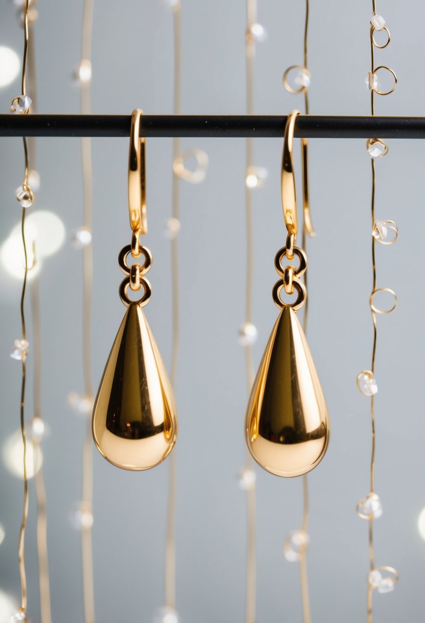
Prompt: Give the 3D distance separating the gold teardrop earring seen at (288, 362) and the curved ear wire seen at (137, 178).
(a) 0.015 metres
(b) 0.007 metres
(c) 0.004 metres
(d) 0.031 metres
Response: d

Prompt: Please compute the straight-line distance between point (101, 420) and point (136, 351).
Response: 0.010 metres

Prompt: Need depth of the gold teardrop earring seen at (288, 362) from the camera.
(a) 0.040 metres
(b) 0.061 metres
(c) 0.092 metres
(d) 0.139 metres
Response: c

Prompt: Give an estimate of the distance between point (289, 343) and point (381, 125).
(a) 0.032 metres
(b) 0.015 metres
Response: a

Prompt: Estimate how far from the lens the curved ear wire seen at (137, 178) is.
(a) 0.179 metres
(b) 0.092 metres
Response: b

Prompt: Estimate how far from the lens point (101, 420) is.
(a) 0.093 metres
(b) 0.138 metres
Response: a

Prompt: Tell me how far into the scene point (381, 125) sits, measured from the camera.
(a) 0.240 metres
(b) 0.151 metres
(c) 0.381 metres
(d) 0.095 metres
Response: d

